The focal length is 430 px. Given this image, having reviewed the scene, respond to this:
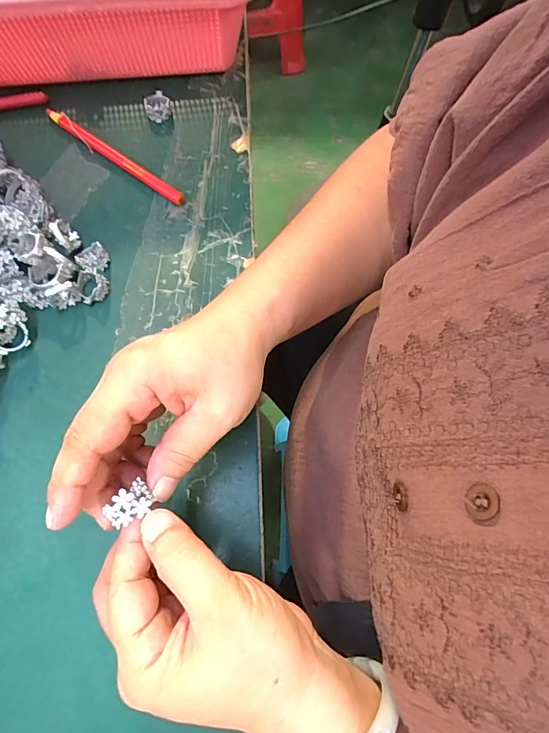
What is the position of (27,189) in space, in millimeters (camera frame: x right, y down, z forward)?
(-174, -124, 301)

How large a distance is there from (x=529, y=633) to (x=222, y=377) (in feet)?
0.487

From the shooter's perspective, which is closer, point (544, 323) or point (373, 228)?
point (544, 323)

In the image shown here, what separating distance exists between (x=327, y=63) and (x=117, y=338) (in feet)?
4.716

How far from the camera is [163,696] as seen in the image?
0.548 feet

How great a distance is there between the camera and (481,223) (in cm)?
18.3

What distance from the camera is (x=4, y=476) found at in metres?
0.272

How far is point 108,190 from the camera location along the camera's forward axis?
0.336 metres

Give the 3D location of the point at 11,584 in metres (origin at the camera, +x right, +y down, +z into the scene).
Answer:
(-0.157, 0.130, 0.254)

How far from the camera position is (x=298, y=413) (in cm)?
36.8

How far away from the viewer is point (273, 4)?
1173mm

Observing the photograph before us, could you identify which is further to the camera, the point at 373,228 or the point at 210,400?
the point at 373,228

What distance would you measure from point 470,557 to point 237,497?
15.2 cm

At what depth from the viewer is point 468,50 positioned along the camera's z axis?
0.236 metres

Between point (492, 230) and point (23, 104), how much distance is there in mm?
377

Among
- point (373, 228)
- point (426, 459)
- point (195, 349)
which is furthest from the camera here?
point (373, 228)

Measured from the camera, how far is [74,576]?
0.259 metres

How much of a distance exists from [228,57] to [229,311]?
0.845 feet

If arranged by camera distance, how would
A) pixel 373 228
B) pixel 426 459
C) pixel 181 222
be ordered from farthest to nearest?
pixel 181 222 → pixel 373 228 → pixel 426 459

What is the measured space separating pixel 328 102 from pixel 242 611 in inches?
60.87

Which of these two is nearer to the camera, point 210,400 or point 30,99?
point 210,400

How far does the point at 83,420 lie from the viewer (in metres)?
0.184

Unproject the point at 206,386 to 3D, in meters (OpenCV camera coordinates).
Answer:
(-0.032, 0.010, 0.201)
